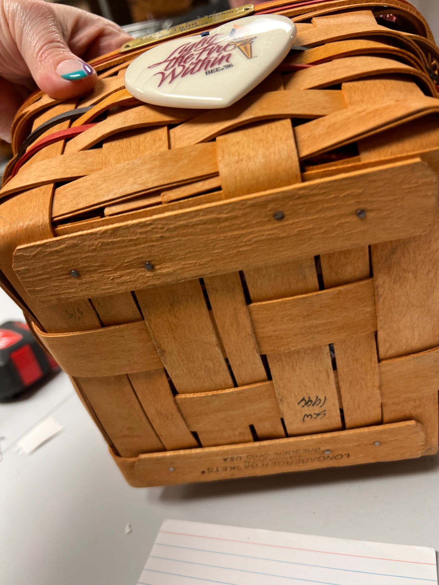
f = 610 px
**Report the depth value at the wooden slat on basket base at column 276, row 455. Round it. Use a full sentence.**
The estimated depth of the wooden slat on basket base at column 276, row 455 from the camera is 23 centimetres.

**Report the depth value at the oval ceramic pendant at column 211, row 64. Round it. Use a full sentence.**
The estimated depth of the oval ceramic pendant at column 211, row 64 from the camera is 20 centimetres.

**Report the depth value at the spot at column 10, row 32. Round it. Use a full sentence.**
The estimated depth of the spot at column 10, row 32 from the camera is 28 centimetres.

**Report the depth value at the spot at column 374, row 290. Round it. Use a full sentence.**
The estimated depth of the spot at column 374, row 290 from the camera is 19 centimetres.

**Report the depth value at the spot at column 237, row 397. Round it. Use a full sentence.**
The estimated depth of the spot at column 237, row 397 from the camera is 22 centimetres.

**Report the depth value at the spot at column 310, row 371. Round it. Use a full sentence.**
The estimated depth of the spot at column 310, row 371 from the camera is 21 centimetres.

